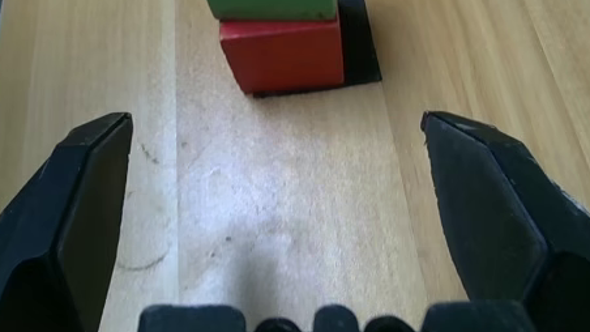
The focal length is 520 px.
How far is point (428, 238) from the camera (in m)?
0.165
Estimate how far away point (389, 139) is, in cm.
18.3
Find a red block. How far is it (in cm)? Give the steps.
Location: (273, 55)
Edge pixels: (227, 58), (341, 51)
Size in the image = √((341 − 227)² + (58 − 51)²) = 114 px
True size ≈ 3.9 cm
Depth = focal length × true size / size in the image = 520 × 3.9 / 114 = 17.8 cm
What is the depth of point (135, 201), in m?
0.196
